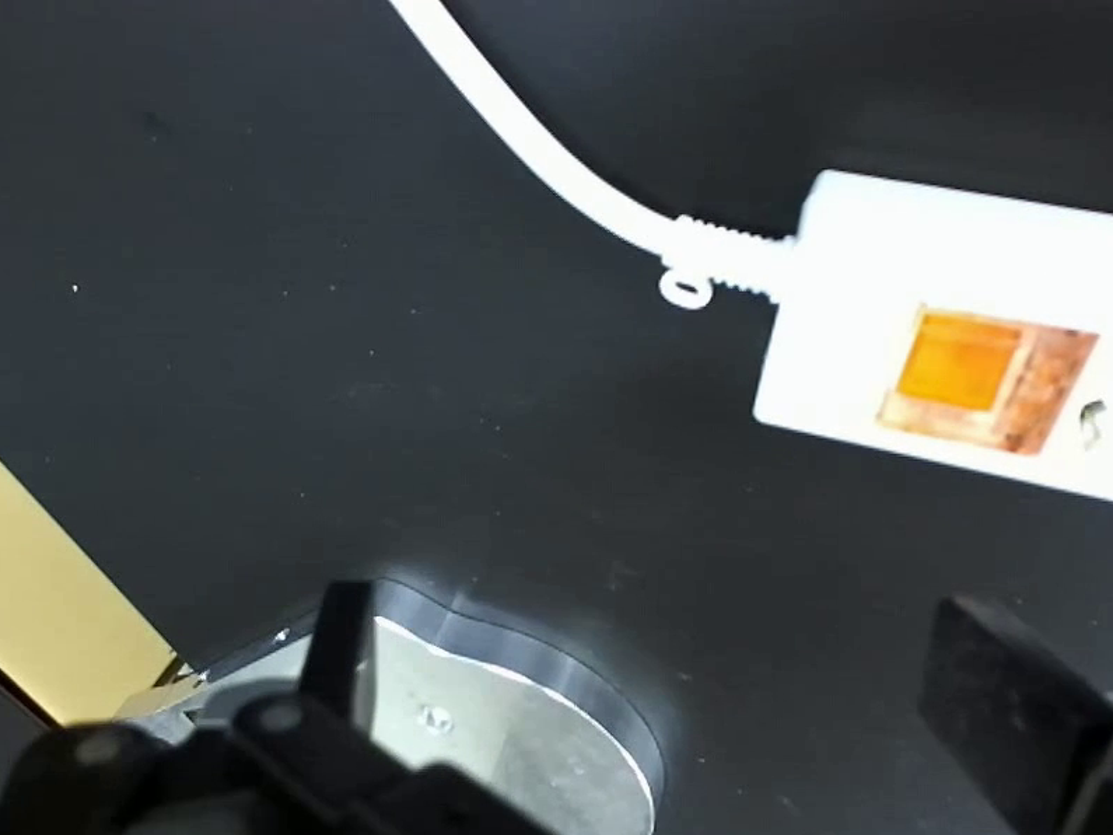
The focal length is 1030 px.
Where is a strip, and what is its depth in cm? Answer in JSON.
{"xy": [1103, 279], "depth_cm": 20.8}
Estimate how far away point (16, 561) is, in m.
1.144
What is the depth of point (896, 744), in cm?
35.4
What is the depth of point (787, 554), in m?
0.319
